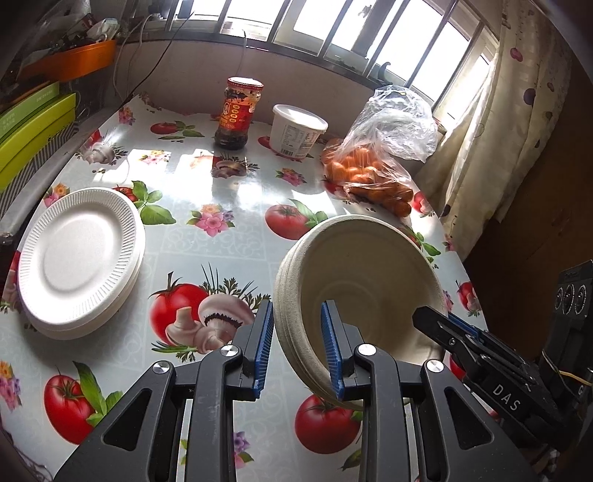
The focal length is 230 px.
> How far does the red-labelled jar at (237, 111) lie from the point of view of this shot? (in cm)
33.7 centimeters
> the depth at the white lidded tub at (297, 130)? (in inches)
15.4 inches
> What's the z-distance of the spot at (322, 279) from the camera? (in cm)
16.8 centimeters
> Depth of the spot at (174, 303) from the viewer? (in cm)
19.2 centimeters
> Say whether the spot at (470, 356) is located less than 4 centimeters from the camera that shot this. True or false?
False
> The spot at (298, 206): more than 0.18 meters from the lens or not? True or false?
True
